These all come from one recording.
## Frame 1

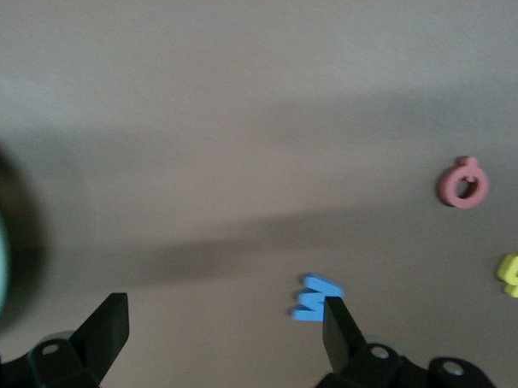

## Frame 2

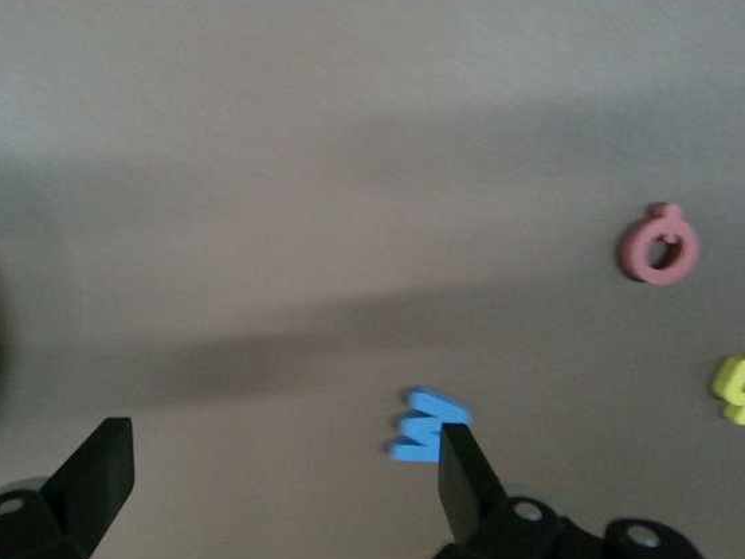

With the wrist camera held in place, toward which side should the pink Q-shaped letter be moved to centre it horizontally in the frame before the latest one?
left

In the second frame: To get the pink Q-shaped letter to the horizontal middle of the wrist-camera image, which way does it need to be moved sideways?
left

